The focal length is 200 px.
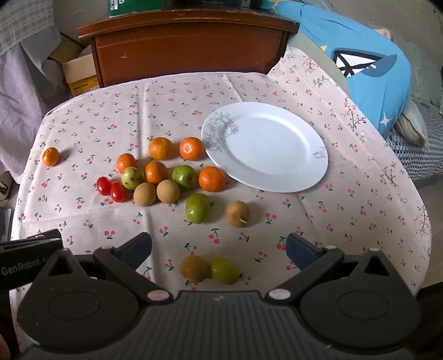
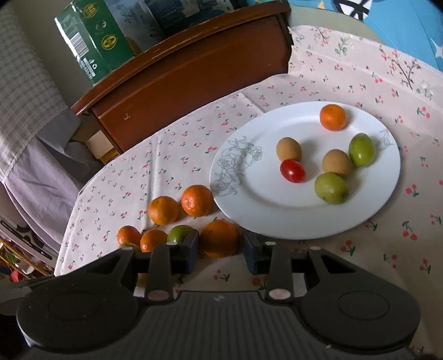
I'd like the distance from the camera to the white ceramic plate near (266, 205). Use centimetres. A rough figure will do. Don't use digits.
Eighteen centimetres.
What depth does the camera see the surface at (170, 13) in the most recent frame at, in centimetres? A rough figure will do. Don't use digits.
Forty-four centimetres.
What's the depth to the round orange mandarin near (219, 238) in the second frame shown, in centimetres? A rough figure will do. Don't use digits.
Fourteen centimetres.
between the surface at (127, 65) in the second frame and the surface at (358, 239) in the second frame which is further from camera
The surface at (127, 65) in the second frame.
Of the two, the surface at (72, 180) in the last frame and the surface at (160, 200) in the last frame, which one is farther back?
The surface at (72, 180) in the last frame.
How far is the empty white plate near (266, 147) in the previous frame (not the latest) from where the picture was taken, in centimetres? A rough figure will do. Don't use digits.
Thirty-two centimetres.
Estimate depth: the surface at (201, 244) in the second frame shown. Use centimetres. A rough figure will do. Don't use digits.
Fifteen centimetres.
